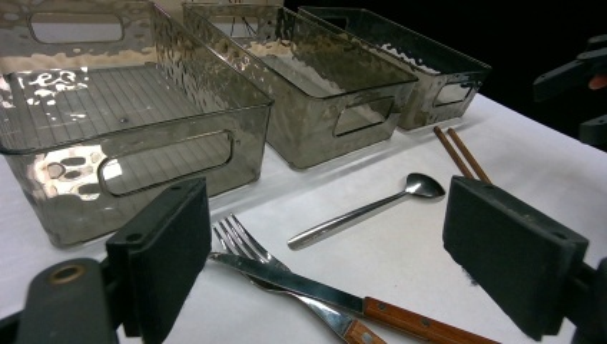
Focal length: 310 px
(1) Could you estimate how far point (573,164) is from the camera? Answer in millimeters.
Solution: 415 mm
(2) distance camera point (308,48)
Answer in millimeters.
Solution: 451 mm
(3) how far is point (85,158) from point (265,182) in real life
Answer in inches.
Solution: 5.5 in
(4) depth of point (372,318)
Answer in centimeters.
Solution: 18.4 cm
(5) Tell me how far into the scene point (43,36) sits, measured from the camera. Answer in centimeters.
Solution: 32.4 cm
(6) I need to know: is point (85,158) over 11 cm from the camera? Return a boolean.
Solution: true
